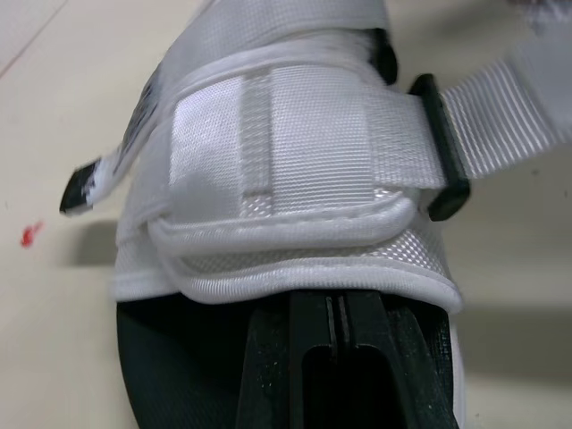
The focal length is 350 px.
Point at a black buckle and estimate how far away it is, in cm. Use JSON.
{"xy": [451, 198], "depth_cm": 7.3}
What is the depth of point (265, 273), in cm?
6.9
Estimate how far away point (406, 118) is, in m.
0.08
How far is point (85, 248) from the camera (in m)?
0.14
